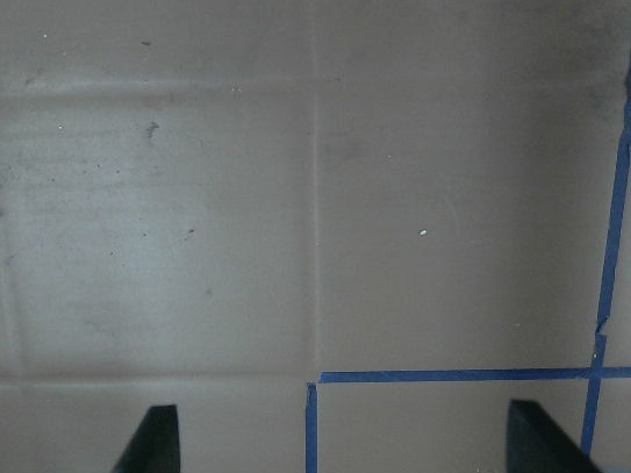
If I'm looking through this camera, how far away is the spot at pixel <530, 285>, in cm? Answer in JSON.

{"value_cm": 43.5}

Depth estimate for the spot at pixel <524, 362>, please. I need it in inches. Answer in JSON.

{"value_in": 17.8}

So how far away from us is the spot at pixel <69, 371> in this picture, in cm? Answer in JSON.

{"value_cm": 44.8}

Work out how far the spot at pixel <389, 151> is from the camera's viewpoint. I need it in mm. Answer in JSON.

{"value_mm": 405}

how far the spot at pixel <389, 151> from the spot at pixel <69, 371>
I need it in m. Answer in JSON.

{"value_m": 0.318}

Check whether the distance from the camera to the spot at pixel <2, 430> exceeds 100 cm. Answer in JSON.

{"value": false}

